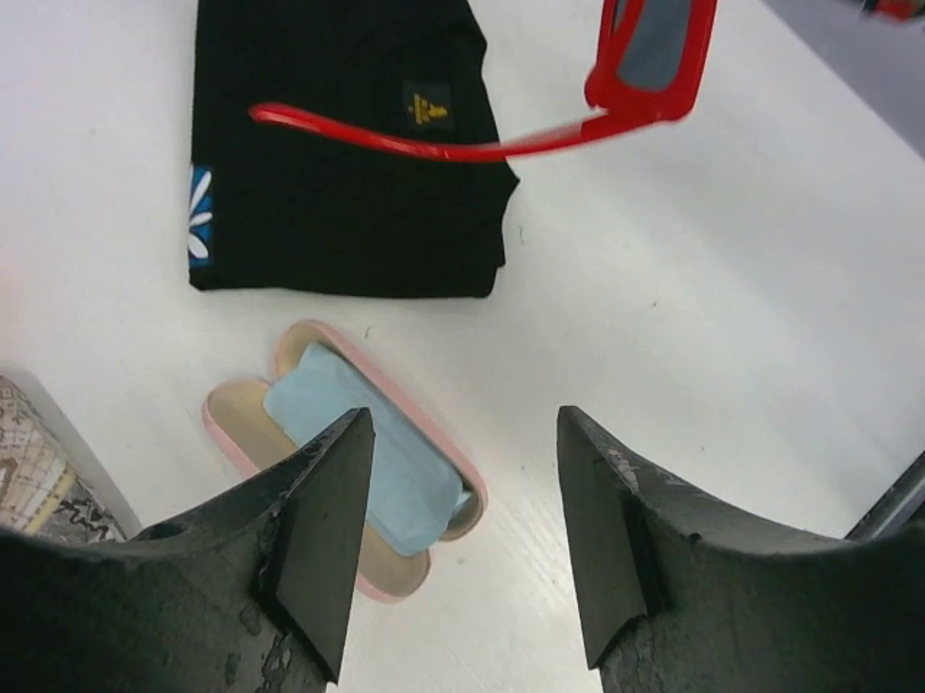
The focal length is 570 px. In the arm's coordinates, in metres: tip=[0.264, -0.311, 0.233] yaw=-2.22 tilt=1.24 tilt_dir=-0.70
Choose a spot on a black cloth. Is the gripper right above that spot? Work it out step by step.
Black cloth: pixel (307, 212)
Where the gripper would land: (422, 496)
Gap right in the image ≈ -0.081 m
Gap up in the image ≈ 0.182 m
Image right, in the arm's axes = (cos(yaw), sin(yaw)) = (cos(-2.22), sin(-2.22)) = (-0.605, -0.797)
Image up, in the arm's axes = (-sin(yaw), cos(yaw)) = (0.797, -0.605)
Move = gap right × image right + gap up × image up = -0.081 × (-0.605, -0.797) + 0.182 × (0.797, -0.605) = (0.194, -0.046) m
Target = tip + move = (0.264, -0.311) + (0.194, -0.046) = (0.458, -0.357) m
Length of the move = √(0.194² + (-0.046)²) = 0.199 m
Lined up (within 0.02 m)? 0.199 ≥ 0.02, so no
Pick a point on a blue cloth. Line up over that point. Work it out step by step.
Blue cloth: pixel (415, 487)
Where the gripper would land: (422, 496)
Gap right in the image ≈ -0.004 m
Gap up in the image ≈ 0.006 m
Image right, in the arm's axes = (cos(yaw), sin(yaw)) = (cos(-2.22), sin(-2.22)) = (-0.605, -0.797)
Image up, in the arm's axes = (-sin(yaw), cos(yaw)) = (0.797, -0.605)
Move = gap right × image right + gap up × image up = -0.004 × (-0.605, -0.797) + 0.006 × (0.797, -0.605) = (0.007, 0.000) m
Target = tip + move = (0.264, -0.311) + (0.007, 0.000) = (0.271, -0.311) m
Length of the move = √(0.007² + 0.000²) = 0.007 m
Lined up already (within 0.02 m)? 0.007 < 0.02, so yes
